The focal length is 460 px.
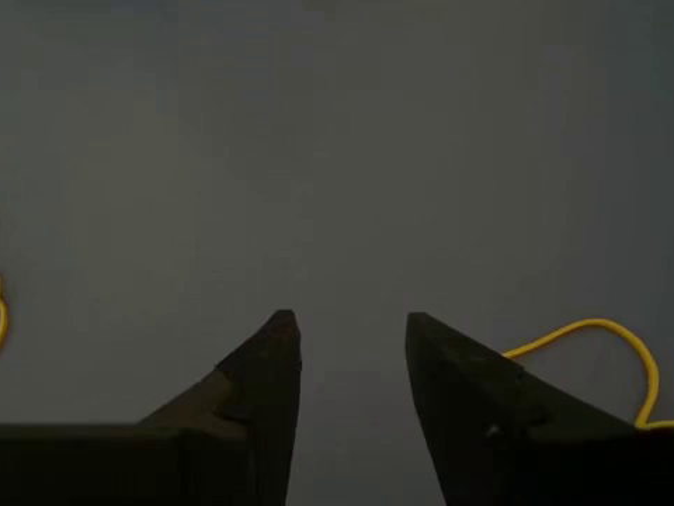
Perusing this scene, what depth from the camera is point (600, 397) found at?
0.16 m

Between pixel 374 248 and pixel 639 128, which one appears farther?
pixel 639 128

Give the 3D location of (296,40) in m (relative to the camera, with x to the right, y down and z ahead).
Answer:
(-0.025, -0.133, 0.284)

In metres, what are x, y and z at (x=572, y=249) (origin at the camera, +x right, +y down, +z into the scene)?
(0.096, -0.001, 0.190)

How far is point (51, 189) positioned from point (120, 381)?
12.5cm

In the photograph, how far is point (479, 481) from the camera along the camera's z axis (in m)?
0.07

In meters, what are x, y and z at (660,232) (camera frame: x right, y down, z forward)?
(0.132, -0.008, 0.190)

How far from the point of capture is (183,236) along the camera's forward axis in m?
0.21

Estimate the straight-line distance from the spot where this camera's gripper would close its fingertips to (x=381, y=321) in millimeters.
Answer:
72

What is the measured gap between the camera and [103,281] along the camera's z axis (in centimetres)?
20.3

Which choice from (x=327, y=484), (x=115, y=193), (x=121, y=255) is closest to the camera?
(x=327, y=484)

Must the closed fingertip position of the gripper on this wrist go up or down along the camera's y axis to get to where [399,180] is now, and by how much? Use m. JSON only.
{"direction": "up", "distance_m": 0.054}

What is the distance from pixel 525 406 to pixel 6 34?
422 millimetres

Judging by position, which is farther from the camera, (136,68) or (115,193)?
(136,68)

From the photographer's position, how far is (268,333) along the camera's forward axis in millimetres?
91

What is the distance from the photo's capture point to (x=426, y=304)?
18.3cm

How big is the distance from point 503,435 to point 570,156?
0.19 m

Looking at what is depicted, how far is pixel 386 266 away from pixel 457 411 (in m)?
0.12

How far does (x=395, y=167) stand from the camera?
0.22m

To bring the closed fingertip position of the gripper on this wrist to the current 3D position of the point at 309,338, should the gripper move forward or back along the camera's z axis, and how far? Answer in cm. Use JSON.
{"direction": "forward", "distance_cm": 7.0}

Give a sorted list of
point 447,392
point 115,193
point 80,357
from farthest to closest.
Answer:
point 115,193, point 80,357, point 447,392

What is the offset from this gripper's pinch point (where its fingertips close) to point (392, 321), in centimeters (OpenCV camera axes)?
(1.7, 0.7, 7.1)

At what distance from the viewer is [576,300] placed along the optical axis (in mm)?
178

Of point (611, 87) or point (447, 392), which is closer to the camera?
point (447, 392)

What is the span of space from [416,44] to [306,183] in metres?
0.12

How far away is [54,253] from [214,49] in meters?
0.16

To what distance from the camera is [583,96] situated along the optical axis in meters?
0.23
